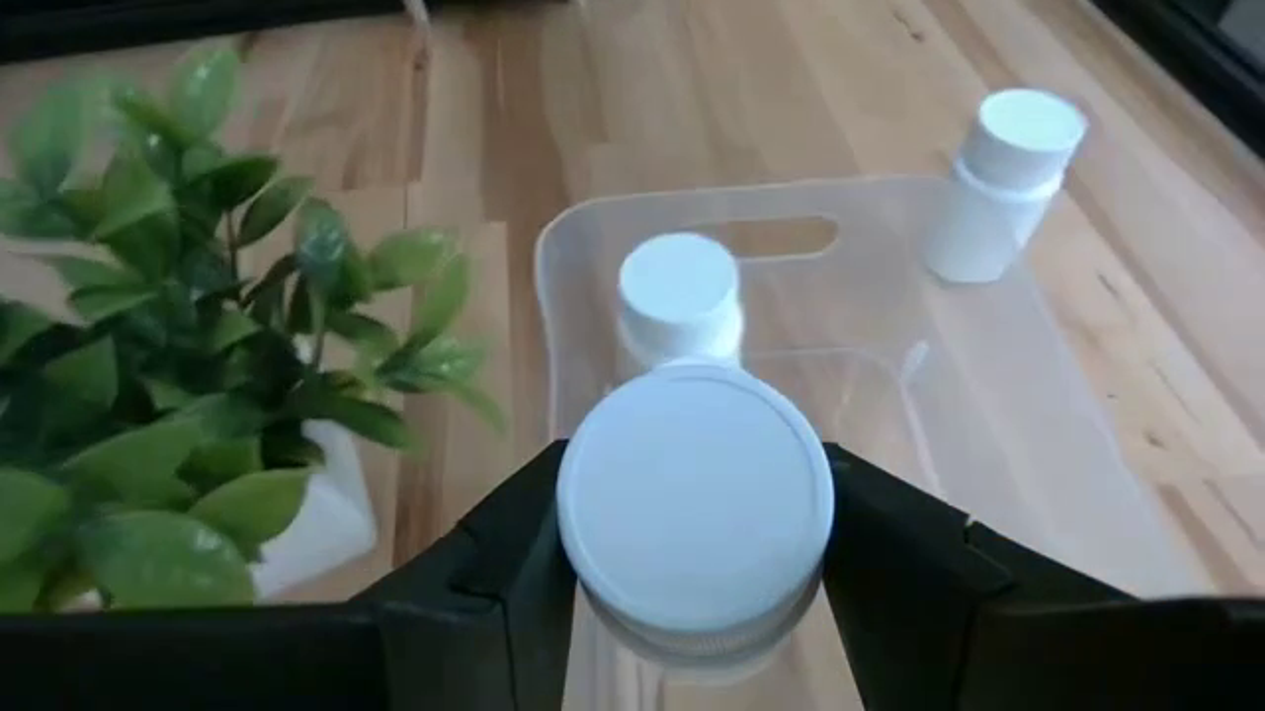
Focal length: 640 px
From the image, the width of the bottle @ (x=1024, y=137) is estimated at 4 centimeters.
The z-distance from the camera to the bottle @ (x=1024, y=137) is 22 centimeters.
